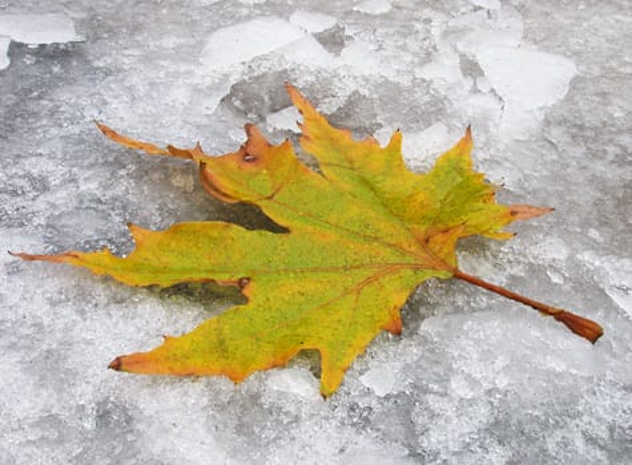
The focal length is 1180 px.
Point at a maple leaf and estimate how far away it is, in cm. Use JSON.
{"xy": [318, 249], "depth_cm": 41.3}
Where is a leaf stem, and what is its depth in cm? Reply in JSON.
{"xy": [547, 310], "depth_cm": 39.9}
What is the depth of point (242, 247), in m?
0.409
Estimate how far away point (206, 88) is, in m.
0.533
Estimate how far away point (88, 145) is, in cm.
49.3
